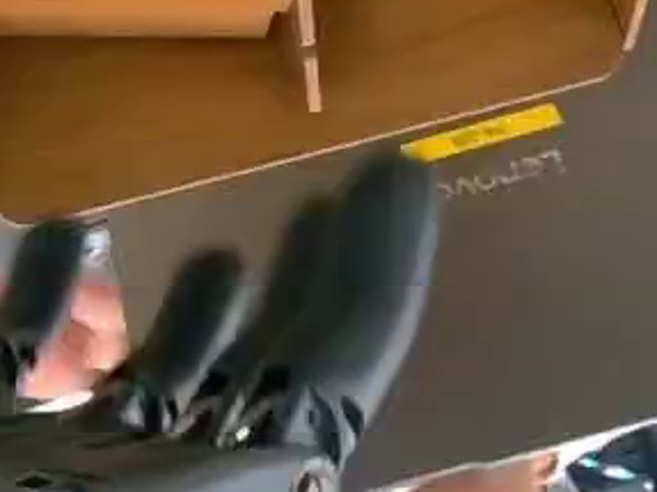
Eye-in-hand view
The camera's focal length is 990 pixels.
**Question:** Seen from the camera, which is farther off, the spot at pixel column 449, row 339 or the spot at pixel column 536, row 74?
**Answer:** spot at pixel column 449, row 339

**Question:** How far does the camera sit from the spot at pixel column 614, row 149, in millimeters?
**Answer:** 456

**Question:** How far does the spot at pixel column 632, row 401 lie from the point of view of this shot, in millimeters?
**Answer:** 409

